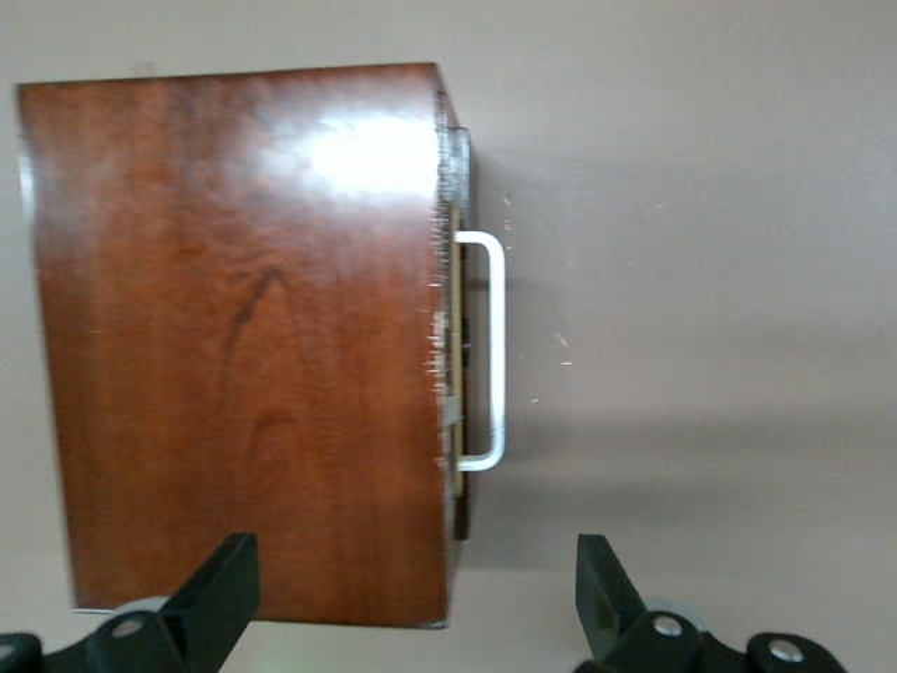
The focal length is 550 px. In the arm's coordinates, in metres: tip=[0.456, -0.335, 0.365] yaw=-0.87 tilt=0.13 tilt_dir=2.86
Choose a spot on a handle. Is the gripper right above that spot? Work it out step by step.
Handle: pixel (468, 463)
Where the gripper would land: (483, 346)
Gap right in the picture ≈ -0.002 m
Gap up in the picture ≈ -0.057 m
Picture right, in the arm's axes = (cos(yaw), sin(yaw)) = (cos(-0.87), sin(-0.87)) = (0.645, -0.764)
Picture up, in the arm's axes = (-sin(yaw), cos(yaw)) = (0.764, 0.645)
Move = gap right × picture right + gap up × picture up = -0.002 × (0.645, -0.764) + (-0.057) × (0.764, 0.645) = (-0.045, -0.035) m
Target = tip + move = (0.456, -0.335) + (-0.045, -0.035) = (0.411, -0.370) m
Distance to move = √((-0.045)² + (-0.035)²) = 0.057 m
Lined up (within 0.02 m)? 0.057 ≥ 0.02, so no
